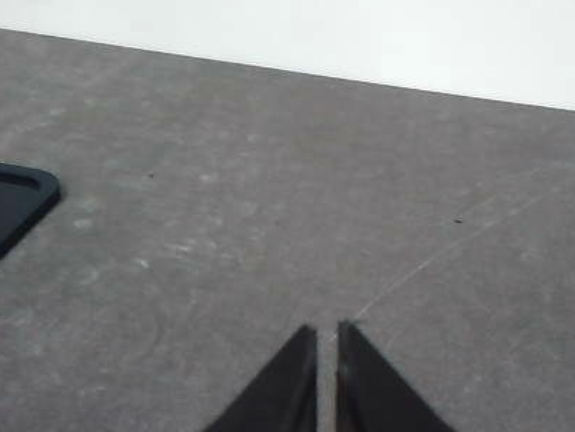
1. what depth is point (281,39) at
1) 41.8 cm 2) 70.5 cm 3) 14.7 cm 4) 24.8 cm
2
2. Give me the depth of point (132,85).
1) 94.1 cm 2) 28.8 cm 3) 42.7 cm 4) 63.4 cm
4
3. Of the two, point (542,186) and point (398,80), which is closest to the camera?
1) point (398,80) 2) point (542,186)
2
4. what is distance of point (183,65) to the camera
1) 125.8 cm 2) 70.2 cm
2
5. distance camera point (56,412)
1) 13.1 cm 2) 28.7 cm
2
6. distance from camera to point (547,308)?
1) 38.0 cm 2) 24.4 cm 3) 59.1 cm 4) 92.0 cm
1
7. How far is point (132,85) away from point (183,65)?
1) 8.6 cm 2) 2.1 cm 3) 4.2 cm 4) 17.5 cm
1
